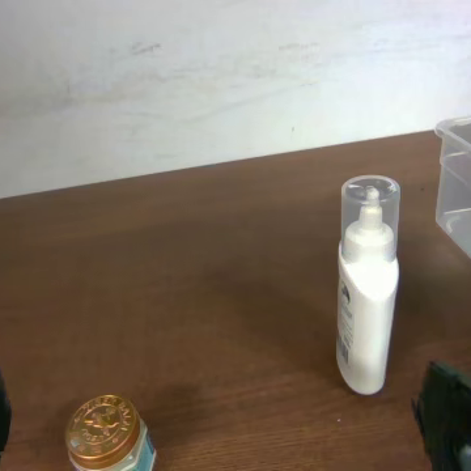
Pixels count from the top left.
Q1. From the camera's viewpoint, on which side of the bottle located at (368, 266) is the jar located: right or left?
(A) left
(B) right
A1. (A) left

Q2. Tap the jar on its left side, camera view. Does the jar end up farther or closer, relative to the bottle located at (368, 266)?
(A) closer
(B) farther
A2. (A) closer

